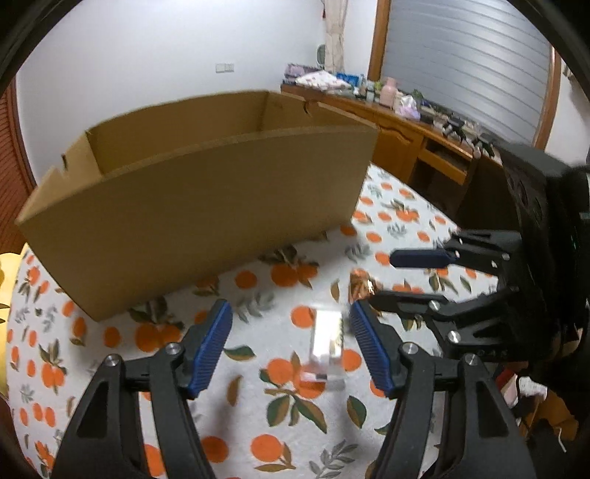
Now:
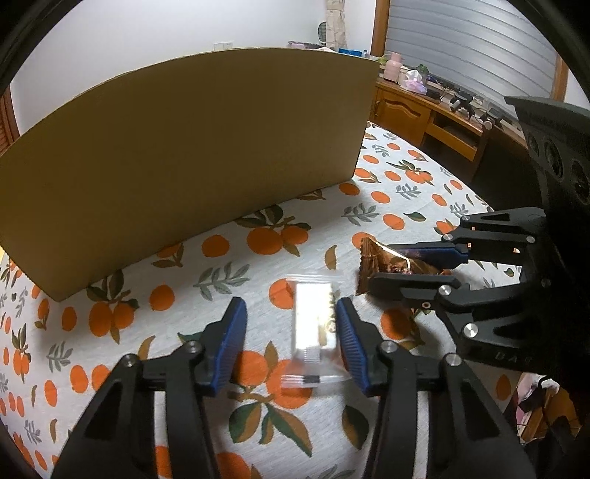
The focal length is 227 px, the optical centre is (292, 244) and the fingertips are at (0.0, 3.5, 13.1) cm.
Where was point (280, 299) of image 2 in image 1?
[300, 321]
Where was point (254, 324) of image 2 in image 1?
[281, 339]
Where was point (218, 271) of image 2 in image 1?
[250, 300]
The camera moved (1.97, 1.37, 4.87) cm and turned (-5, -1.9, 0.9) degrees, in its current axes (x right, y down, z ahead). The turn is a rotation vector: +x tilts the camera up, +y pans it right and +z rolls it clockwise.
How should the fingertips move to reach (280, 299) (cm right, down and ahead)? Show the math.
Match in image 1: (300, 321)
Lens distortion: small
Without the rotation = (300, 321) rotated by (5, 1.9, -0.9) degrees = (308, 299)
Disparity in x = 308 - 280 = 28 px
Pixels from centre = 308 - 292 = 16 px
Depth = (focal length * move right - pixels from centre * move ahead) / disparity = (227 * 1.97 - 16 * 4.87) / 28 = (447.19 - 77.92) / 28 = 369.27 / 28 = 13.2 cm
Right of the camera = (x - centre x) * depth / focal length = (280 - 292) * 13.2 / 227 = -0.7 cm
Down from the camera = (y - centre y) * depth / focal length = (299 - 244) * 13.2 / 227 = 3.2 cm
Offset = (right, down, depth) - fingertips = (-0.7, 3.2, 13.2) - (0.0, 3.5, 13.1) = (-0.7, -0.3, 0.1) cm
Between the fingers? yes
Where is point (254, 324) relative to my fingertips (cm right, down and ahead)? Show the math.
Match in image 1: (281, 339)
Lens distortion: small
Without the rotation = (281, 339) rotated by (5, 1.9, -0.9) degrees = (290, 317)
Disparity in x = 290 - 254 = 36 px
Pixels from centre = 290 - 292 = -2 px
Depth = (focal length * move right - pixels from centre * move ahead) / disparity = (227 * 1.97 - (-2) * 4.87) / 36 = (447.19 - (-9.74)) / 36 = 456.93 / 36 = 12.7 cm
Right of the camera ≈ -2.3 cm
Down from the camera ≈ 4.7 cm
Offset = (right, down, depth) - fingertips = (-2.3, 4.7, 12.7) - (0.0, 3.5, 13.1) = (-2.3, 1.2, -0.4) cm
Between the fingers? maybe
